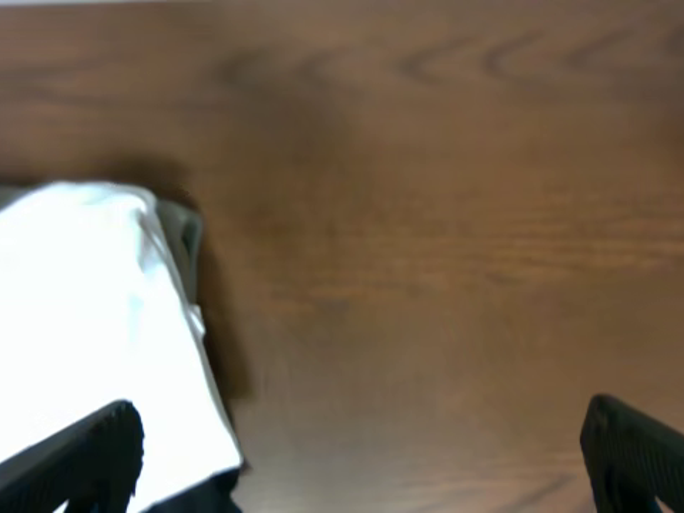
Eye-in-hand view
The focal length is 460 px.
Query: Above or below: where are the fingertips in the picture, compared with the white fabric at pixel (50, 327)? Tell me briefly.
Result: In the picture, the fingertips are below the white fabric at pixel (50, 327).
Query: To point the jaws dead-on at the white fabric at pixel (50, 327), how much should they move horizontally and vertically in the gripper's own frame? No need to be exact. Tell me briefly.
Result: You'd move 181 millimetres left and 86 millimetres down.
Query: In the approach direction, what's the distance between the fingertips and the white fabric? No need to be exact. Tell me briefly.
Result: Close to 157 millimetres.
